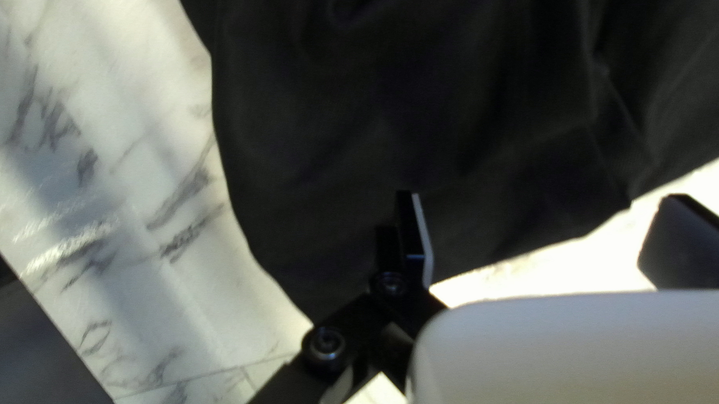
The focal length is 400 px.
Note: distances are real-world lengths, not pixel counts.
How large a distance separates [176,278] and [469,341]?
0.26m

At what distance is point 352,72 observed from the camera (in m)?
0.18

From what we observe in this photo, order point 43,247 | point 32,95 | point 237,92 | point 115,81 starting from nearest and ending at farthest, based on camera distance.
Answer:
point 237,92 → point 115,81 → point 32,95 → point 43,247

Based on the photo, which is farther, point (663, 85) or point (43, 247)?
point (43, 247)

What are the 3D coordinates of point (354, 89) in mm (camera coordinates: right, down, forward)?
(-3, -55, 184)

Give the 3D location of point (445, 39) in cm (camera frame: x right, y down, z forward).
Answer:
(3.4, -7.1, 16.7)

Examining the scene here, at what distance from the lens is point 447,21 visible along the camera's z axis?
0.539 ft

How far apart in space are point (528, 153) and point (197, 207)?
7.55 inches

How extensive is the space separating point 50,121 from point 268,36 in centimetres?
18.0

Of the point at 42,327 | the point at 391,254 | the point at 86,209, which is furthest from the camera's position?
the point at 42,327

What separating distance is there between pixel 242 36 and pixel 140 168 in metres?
0.12

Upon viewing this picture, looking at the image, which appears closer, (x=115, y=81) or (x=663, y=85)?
(x=663, y=85)

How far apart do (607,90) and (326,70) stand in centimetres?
11.4

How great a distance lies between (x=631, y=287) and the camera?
0.20 meters

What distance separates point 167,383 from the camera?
0.33m

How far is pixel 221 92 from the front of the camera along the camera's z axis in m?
0.19

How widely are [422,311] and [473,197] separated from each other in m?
0.10

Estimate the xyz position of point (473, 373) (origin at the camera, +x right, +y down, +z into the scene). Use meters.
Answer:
(0.019, 0.027, 0.070)

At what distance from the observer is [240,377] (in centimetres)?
30.1

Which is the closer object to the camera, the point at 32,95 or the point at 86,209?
the point at 32,95

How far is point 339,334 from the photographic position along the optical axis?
0.319 feet

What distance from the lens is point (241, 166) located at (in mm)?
200

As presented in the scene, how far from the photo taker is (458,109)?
0.18m
